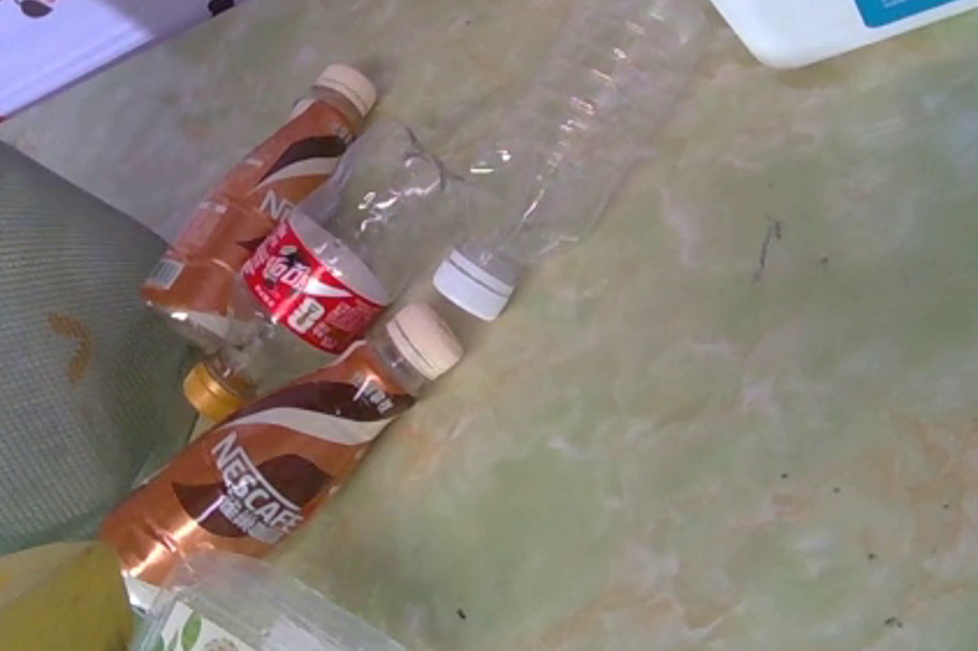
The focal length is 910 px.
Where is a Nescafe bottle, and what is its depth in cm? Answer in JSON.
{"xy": [260, 476], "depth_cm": 35.5}
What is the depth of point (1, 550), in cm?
40.3
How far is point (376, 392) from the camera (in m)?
0.368
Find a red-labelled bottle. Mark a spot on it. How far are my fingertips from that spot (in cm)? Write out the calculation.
Where the fingertips would meet: pixel (572, 575), depth ≈ 9.3 cm
Red-labelled bottle: pixel (307, 286), depth ≈ 38.7 cm
Forward = object depth − fingertip depth = 38.7 − 9.3 = 29.4 cm
Right of the fingertips ≈ -10.8 cm
Down from the fingertips ≈ -0.9 cm
Total distance = √(forward² + right² + down²) = √(29.4² + (-10.8)² + (-0.9)²) = 31.3 cm
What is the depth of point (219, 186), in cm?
45.4
